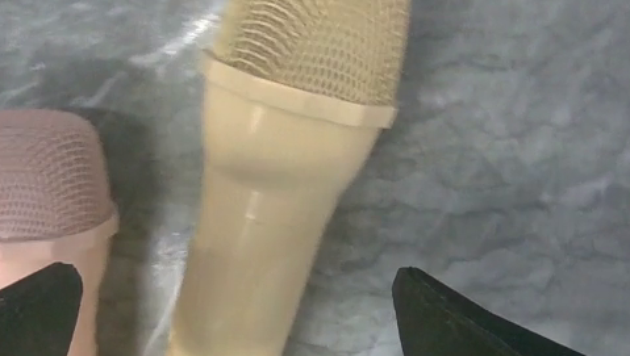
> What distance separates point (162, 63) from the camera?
Approximately 17.4 centimetres
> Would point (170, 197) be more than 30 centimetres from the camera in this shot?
No
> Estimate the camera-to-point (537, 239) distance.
Approximately 17.0 centimetres
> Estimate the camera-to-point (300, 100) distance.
Approximately 12.4 centimetres
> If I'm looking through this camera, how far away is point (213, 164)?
Approximately 14.1 centimetres
